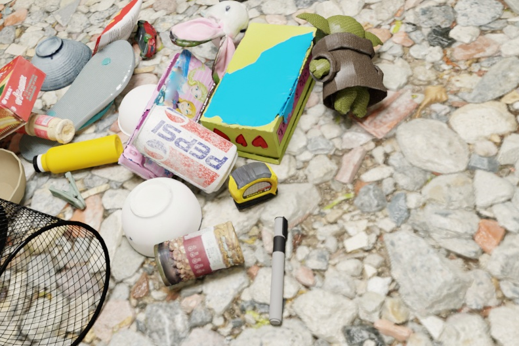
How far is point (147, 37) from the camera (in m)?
1.107
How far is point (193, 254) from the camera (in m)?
0.743
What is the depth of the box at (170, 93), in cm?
94.1
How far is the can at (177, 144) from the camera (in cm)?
84.8
